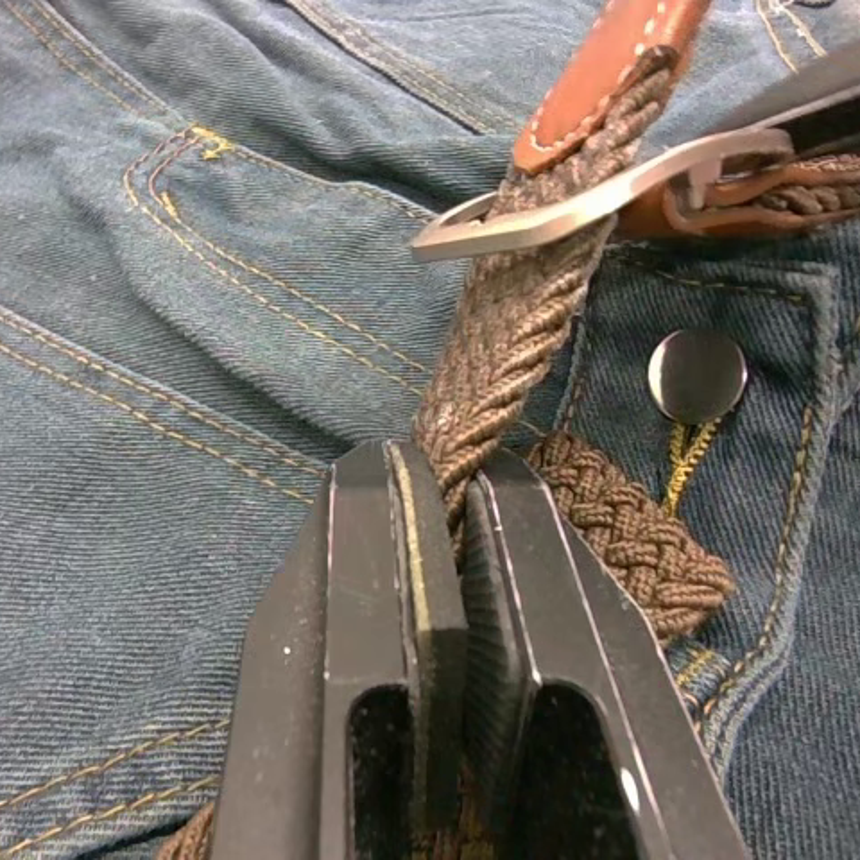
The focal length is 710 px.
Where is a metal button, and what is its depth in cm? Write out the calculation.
Pixel: (696, 375)
Opposite edges: (649, 377), (746, 377)
Apparent size = 746 - 649 = 97 px
Actual size ~ 1.4 cm
Depth = focal length * actual size / apparent size = 710 * 1.4 / 97 = 10.2 cm
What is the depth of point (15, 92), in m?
0.212
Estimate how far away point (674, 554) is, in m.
0.091
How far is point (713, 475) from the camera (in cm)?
10.5
